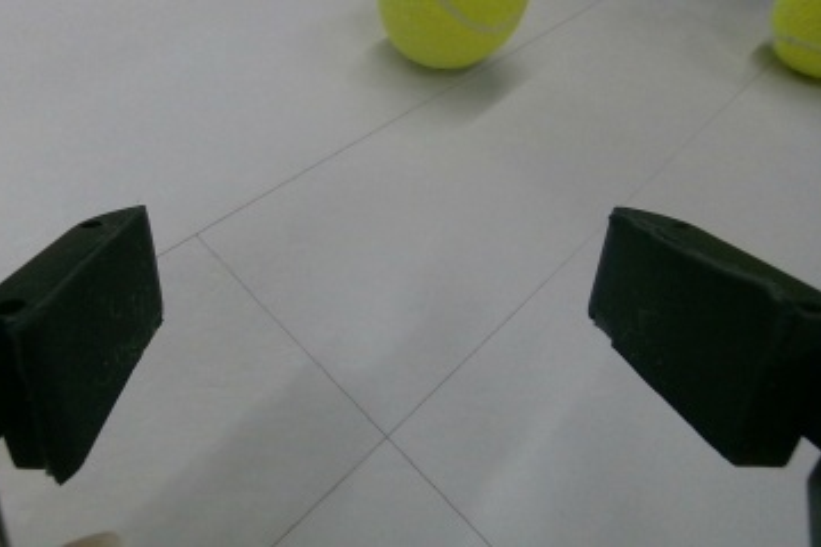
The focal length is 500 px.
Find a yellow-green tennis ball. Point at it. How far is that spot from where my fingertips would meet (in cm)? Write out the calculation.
Where the fingertips would meet: pixel (366, 252), depth ≈ 10.8 cm
Yellow-green tennis ball: pixel (445, 33), depth ≈ 20.3 cm
Ahead = object depth − fingertip depth = 20.3 − 10.8 = 9.5 cm
Right of the fingertips ≈ 3.7 cm
Down from the fingertips ≈ -9.5 cm
Distance = √(ahead² + right² + down²) = √(9.5² + 3.7² + (-9.5)²) = 13.9 cm
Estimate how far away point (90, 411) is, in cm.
7.2
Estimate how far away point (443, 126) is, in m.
0.21
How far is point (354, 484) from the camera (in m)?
0.13
